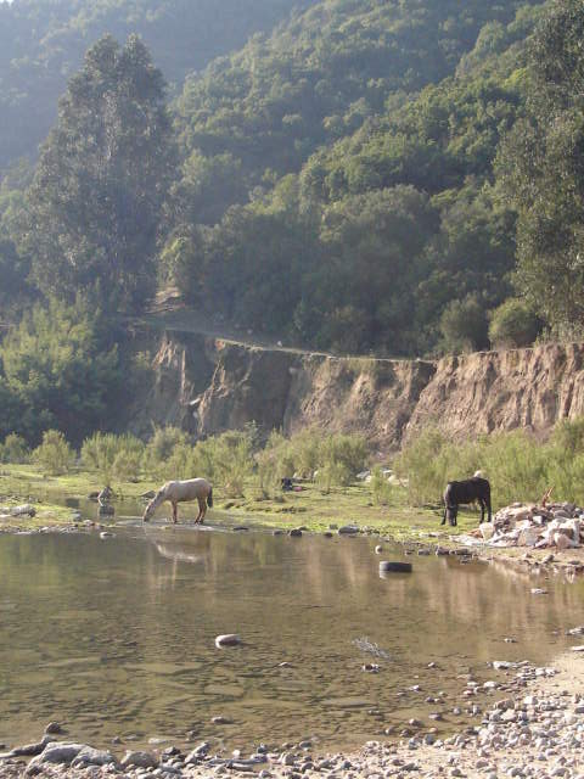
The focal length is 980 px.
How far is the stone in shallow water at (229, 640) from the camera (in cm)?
1484.0
